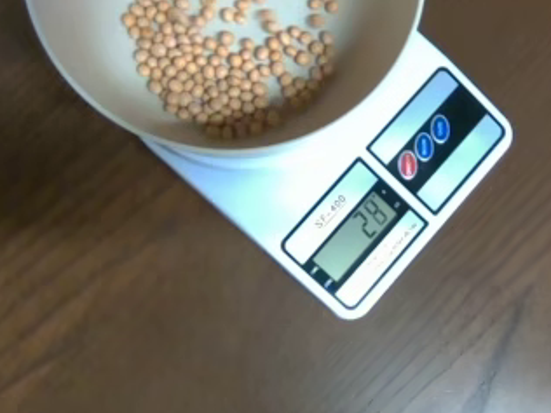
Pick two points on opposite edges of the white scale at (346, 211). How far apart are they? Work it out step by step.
Real span ≈ 15.1 cm
Edge pixels: (250, 235), (425, 39)
Span in pixels = √((425 − 250)² + (235 − 39)²) = 263 px
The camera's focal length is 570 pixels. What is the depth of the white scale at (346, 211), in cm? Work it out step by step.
Depth = focal length × real span / span in pixels = 570 × 15.1 / 263 = 32.7 cm
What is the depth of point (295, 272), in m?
0.311
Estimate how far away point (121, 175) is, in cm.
32.5
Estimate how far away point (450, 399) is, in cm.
33.3
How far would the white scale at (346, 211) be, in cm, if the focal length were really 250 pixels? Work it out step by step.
Depth = focal length × real span / span in pixels = 250 × 15.1 / 263 = 14.4 cm
